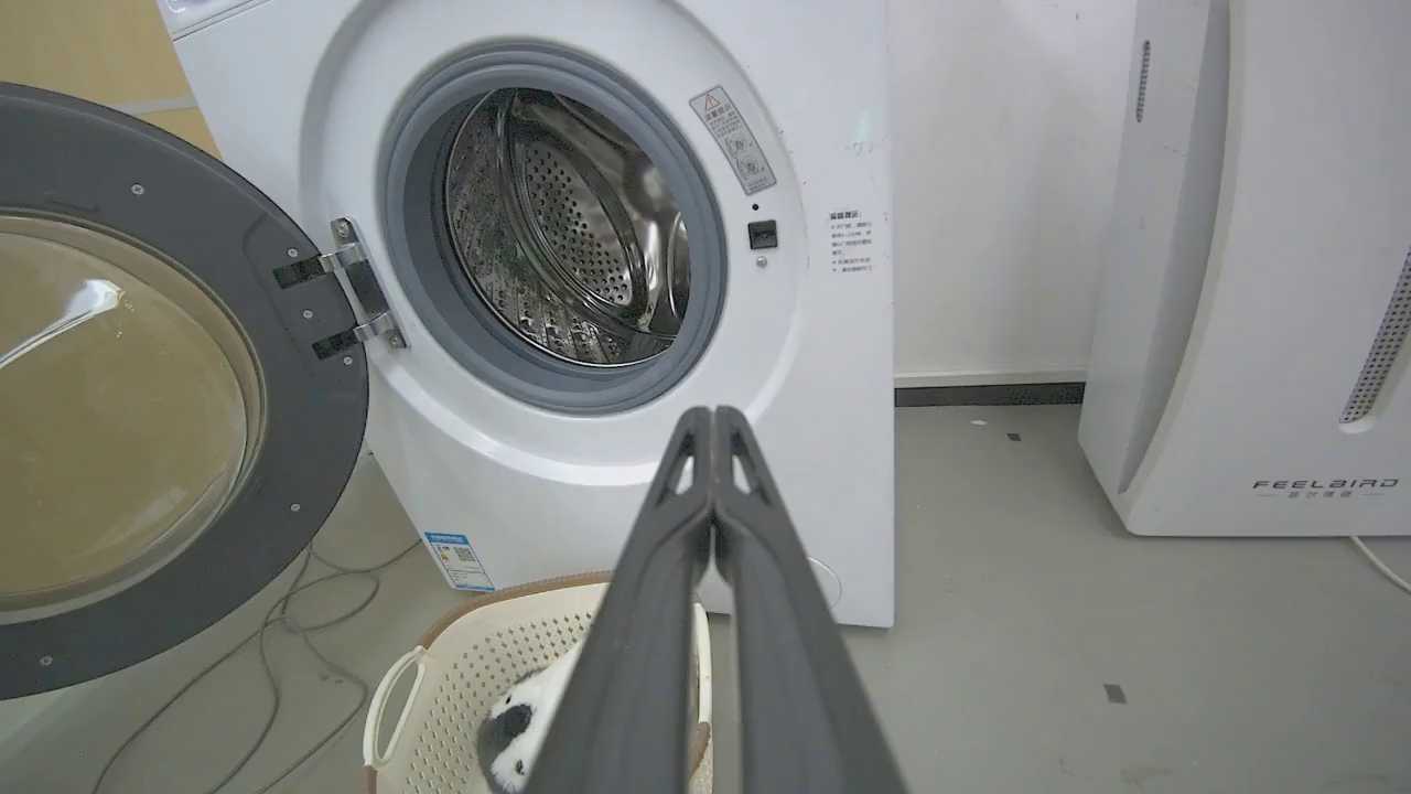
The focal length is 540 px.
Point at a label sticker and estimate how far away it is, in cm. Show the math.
Location: (712, 106)
Edges: (705, 93), (764, 187)
Apparent span = sqrt((764 - 705)^2 + (187 - 93)^2) = 111 px
Actual span: about 7.9 cm
Distance = focal length * actual span / apparent span = 540 * 7.9 / 111 = 38.4 cm
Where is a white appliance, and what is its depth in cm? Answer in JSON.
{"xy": [1247, 404], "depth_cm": 54.1}
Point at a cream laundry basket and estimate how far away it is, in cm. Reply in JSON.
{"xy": [516, 626], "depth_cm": 60.0}
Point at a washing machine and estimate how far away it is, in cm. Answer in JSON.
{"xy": [526, 240], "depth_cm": 72.0}
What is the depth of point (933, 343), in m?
0.939
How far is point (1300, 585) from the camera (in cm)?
58.0
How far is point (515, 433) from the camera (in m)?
0.608
